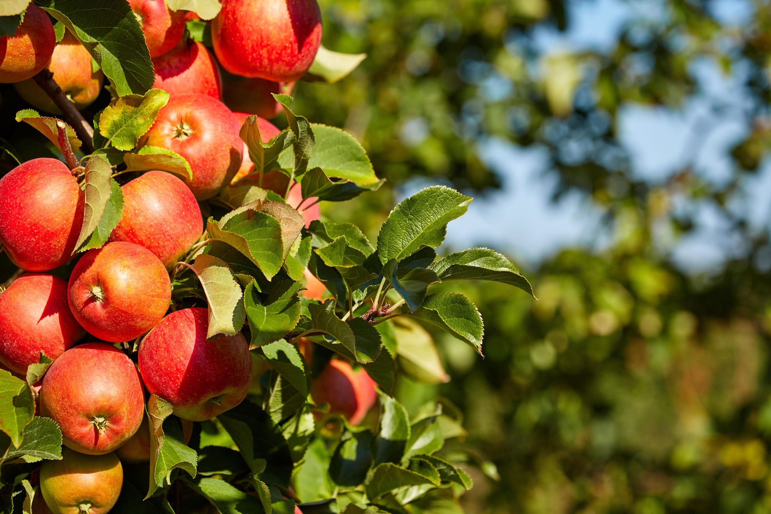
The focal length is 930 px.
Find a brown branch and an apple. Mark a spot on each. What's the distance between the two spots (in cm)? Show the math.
Brown branch: at (66, 108), depth ~ 67.0 cm
Apple: at (195, 366), depth ~ 60.7 cm
Gap across the image ~ 20.7 cm
Depth gap = 67.0 - 60.7 = 6.3 cm
Total distance = sqrt(gap across the image**2 + depth gap**2) = sqrt(20.7**2 + 6.3**2) = 21.6 cm
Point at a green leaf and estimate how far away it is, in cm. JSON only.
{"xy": [166, 444], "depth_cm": 60.9}
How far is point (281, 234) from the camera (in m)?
0.597
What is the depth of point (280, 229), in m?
0.599
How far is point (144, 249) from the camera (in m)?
0.623
